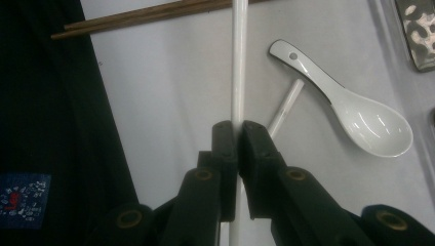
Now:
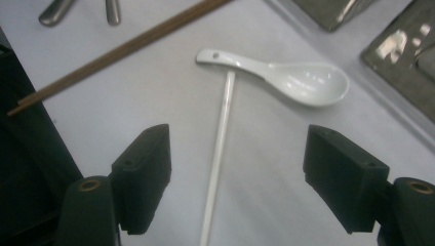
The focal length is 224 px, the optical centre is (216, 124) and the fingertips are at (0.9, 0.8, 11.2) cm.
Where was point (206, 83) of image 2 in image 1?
[269, 81]
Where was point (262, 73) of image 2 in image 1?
[331, 96]
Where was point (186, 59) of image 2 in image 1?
[257, 44]
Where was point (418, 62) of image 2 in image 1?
out of view
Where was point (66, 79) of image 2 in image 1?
[122, 18]
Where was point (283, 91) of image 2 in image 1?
[343, 124]
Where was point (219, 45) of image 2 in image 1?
[298, 41]
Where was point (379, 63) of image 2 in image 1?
out of view
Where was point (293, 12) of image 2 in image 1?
[392, 31]
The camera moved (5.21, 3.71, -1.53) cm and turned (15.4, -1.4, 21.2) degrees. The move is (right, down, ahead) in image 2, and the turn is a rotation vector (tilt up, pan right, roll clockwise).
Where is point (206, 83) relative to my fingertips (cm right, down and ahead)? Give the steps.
Same point in image 1: (269, 81)
Lens distortion: small
With the camera's turn undone = (269, 81) rotated by (-15.4, 1.4, -21.2) degrees = (265, 123)
Parallax in x = 265 - 206 = 59 px
Pixels from centre = 265 - 216 = 49 px
Depth = (focal length × move right - pixels from centre × move ahead) / parallax = (224 × 5.21 - 49 × (-1.53)) / 59 = (1167.04 - (-74.97)) / 59 = 1242.01 / 59 = 21.1 cm
Right of the camera = (x - centre x) × depth / focal length = (206 - 216) × 21.1 / 224 = -0.9 cm
Down from the camera = (y - centre y) × depth / focal length = (83 - 124) × 21.1 / 224 = -3.9 cm
From the fingertips = (right, down, depth) - fingertips = (-0.9, -3.9, 21.1) - (0.9, 0.8, 11.2) = (-1.8, -4.7, 9.9) cm
Is that point where the fingertips would close? no
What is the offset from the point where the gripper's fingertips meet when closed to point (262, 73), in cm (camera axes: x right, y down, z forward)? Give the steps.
Same point in image 1: (331, 96)
Lens distortion: small
With the camera's turn undone = (331, 96) rotated by (-15.4, 1.4, -21.2) degrees = (328, 115)
Parallax in x = 328 - 262 = 66 px
Pixels from centre = 328 - 216 = 112 px
Depth = (focal length × move right - pixels from centre × move ahead) / parallax = (224 × 5.21 - 112 × (-1.53)) / 66 = (1167.04 - (-171.36)) / 66 = 1338.4 / 66 = 20.3 cm
Right of the camera = (x - centre x) × depth / focal length = (262 - 216) × 20.3 / 224 = 4.2 cm
Down from the camera = (y - centre y) × depth / focal length = (73 - 124) × 20.3 / 224 = -4.6 cm
From the fingertips = (right, down, depth) - fingertips = (4.2, -4.6, 20.3) - (0.9, 0.8, 11.2) = (3.3, -5.4, 9.1) cm
Is that point where the fingertips would close? no
